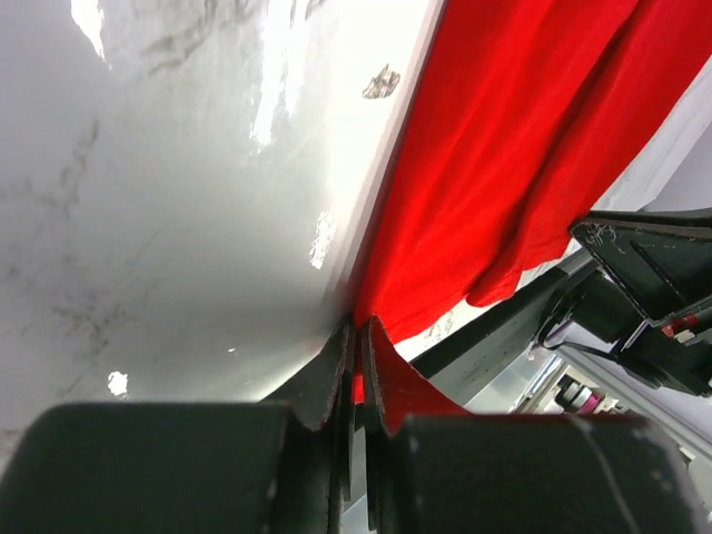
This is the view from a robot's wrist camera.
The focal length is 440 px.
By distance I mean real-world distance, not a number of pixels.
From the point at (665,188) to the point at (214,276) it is 79 cm.
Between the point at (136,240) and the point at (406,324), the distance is 13 cm.
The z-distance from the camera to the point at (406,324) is 18 cm.
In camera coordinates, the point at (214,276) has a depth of 9 cm.
